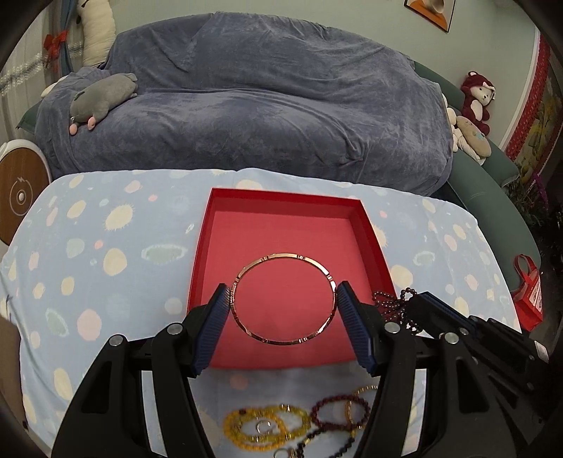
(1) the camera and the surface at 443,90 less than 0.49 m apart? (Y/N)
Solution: N.
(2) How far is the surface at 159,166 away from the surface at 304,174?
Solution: Around 0.616 m.
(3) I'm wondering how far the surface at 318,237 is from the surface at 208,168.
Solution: Around 0.639 m.
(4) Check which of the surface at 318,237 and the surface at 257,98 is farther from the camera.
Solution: The surface at 257,98.
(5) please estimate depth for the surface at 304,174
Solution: Around 0.901 m.
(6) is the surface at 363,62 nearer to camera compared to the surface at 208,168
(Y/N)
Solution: N.
